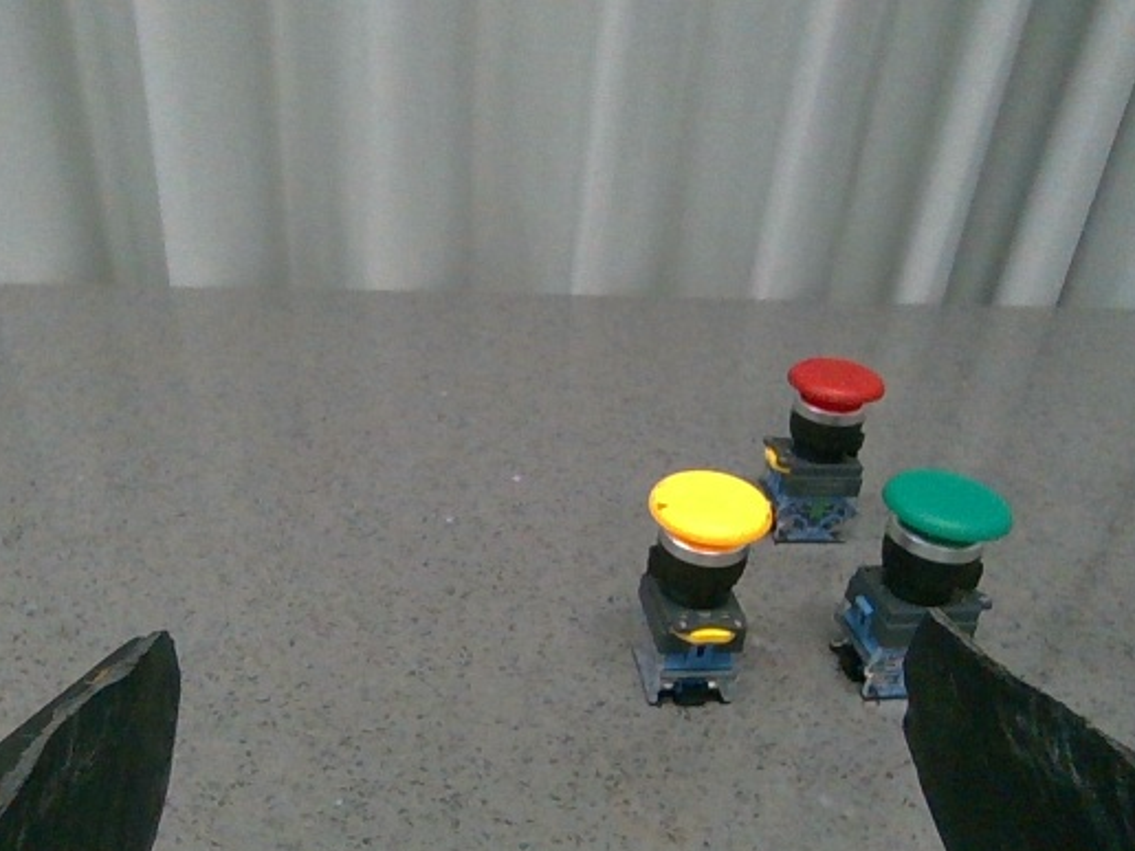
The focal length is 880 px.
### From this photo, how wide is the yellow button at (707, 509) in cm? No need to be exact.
4 cm.

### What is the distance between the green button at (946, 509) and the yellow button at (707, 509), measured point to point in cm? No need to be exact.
8 cm.

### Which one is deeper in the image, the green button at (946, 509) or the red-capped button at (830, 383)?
The red-capped button.

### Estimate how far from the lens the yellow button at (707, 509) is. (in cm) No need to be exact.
27 cm.

